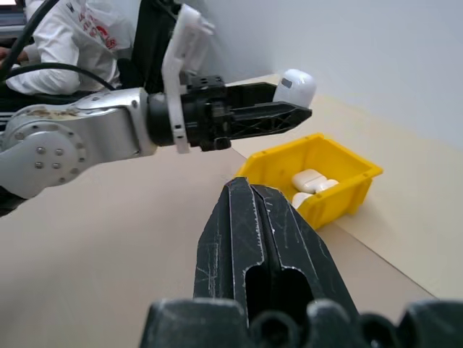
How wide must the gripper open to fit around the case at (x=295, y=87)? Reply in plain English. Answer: Width-wise, the case at (x=295, y=87) comes in at 3 centimetres.
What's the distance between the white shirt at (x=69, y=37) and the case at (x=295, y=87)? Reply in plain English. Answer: The distance separating the white shirt at (x=69, y=37) and the case at (x=295, y=87) is roughly 111 centimetres.
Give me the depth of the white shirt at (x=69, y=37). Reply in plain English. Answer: The camera sees the white shirt at (x=69, y=37) at a depth of 104 centimetres.
